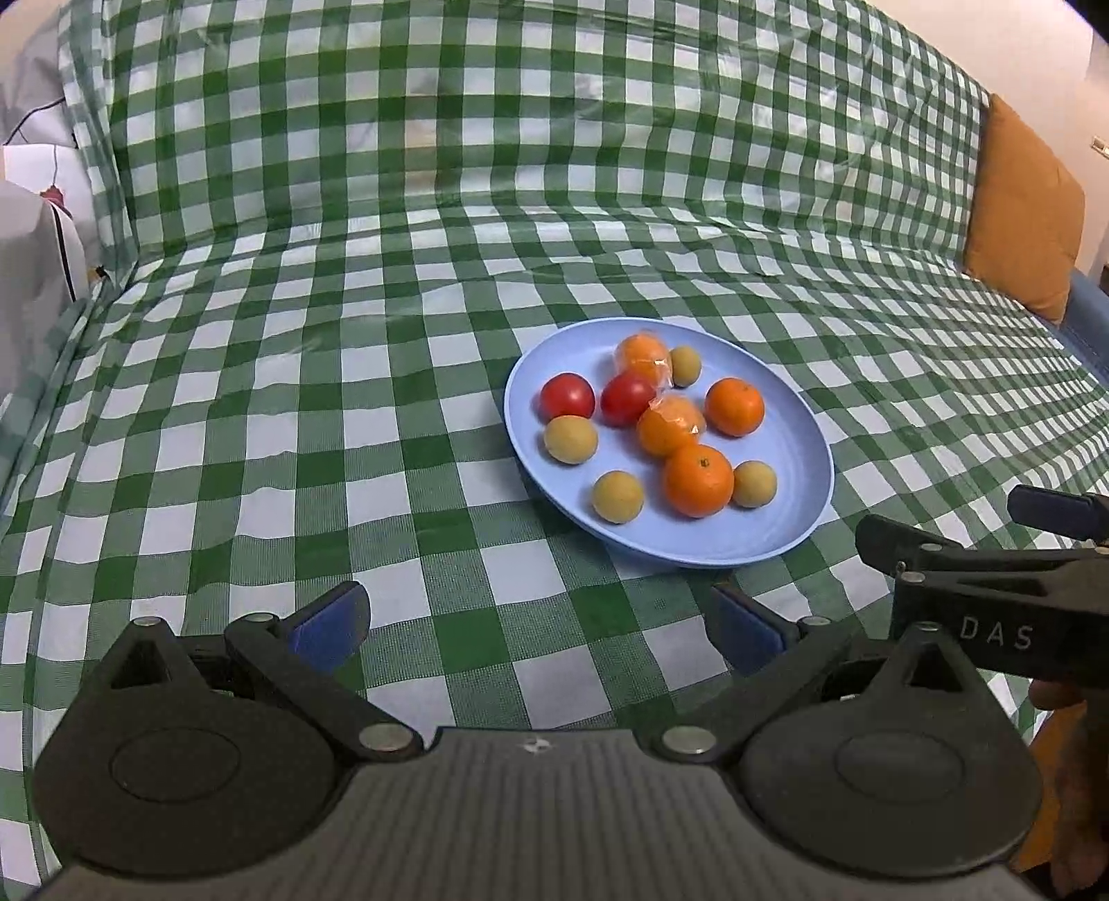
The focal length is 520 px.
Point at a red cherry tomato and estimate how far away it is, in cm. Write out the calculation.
Position in the image: (568, 396)
Endpoints: (539, 397), (594, 394)
Size in pixels = √((594 - 539)² + (397 - 394)²) = 55 px
True size ≈ 3.1 cm
Depth = focal length · true size / size in pixels = 520 · 3.1 / 55 = 29.3 cm
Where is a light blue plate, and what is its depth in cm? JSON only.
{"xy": [737, 536], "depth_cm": 25.4}
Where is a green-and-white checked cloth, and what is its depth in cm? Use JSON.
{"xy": [348, 208], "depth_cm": 46.4}
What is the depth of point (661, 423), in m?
0.269
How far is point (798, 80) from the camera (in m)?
0.484
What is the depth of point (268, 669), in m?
0.071
